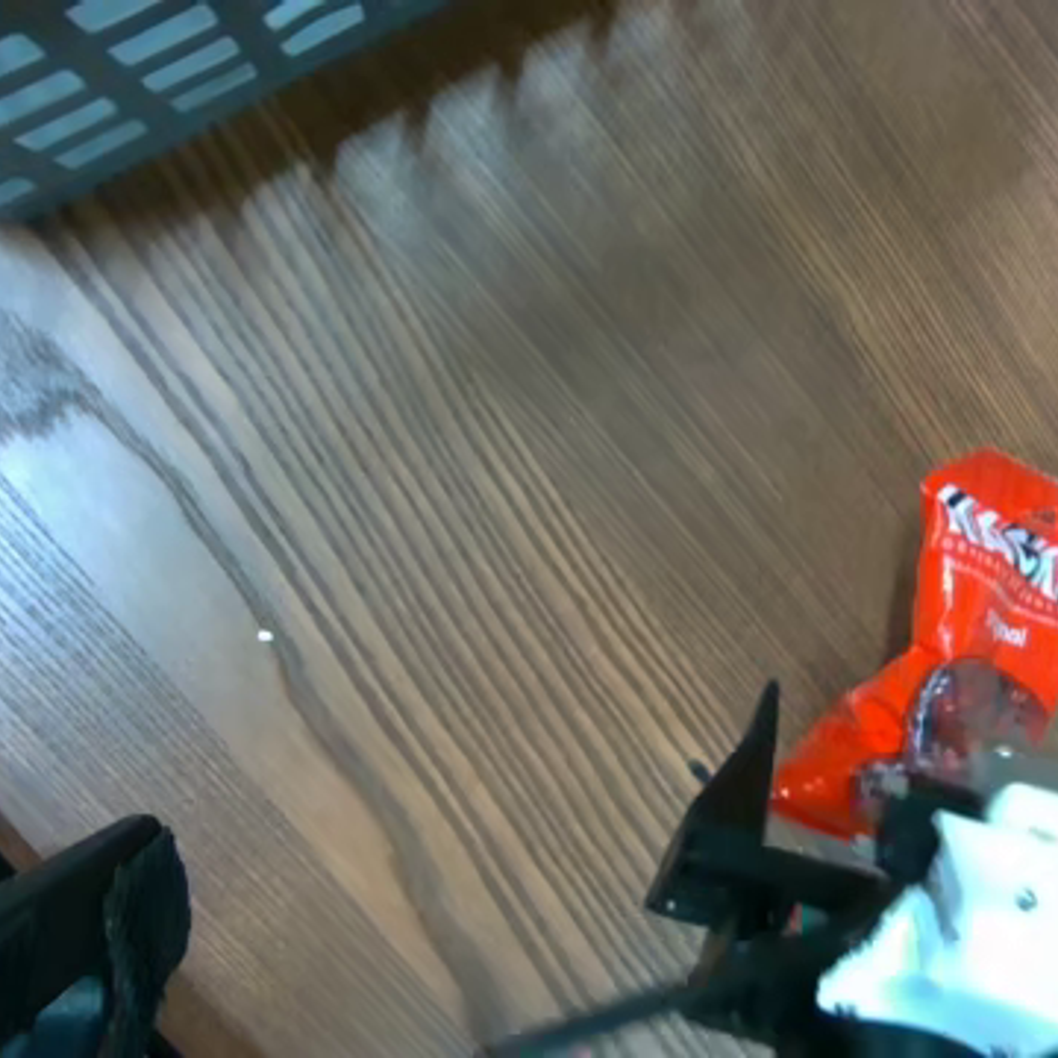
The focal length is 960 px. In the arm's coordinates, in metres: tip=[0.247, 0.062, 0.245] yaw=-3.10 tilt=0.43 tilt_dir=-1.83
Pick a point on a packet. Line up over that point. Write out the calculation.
Packet: pixel (1035, 556)
Spot straight below the gripper: (565, 593)
Error right in the image ≈ 0.164 m
Error up in the image ≈ 0.015 m
Image right, in the arm's axes = (cos(yaw), sin(yaw)) = (cos(-3.10), sin(-3.10)) = (-0.999, -0.042)
Image up, in the arm's axes = (-sin(yaw), cos(yaw)) = (0.042, -0.999)
Move = error right × image right + error up × image up = 0.164 × (-0.999, -0.042) + 0.015 × (0.042, -0.999) = (-0.163, -0.022) m
Target = tip + move = (0.247, 0.062) + (-0.163, -0.022) = (0.084, 0.040) m
Length of the move = √((-0.163)² + (-0.022)²) = 0.164 m
Lined up before moving (within 0.02 m)? 0.164 ≥ 0.02, so no
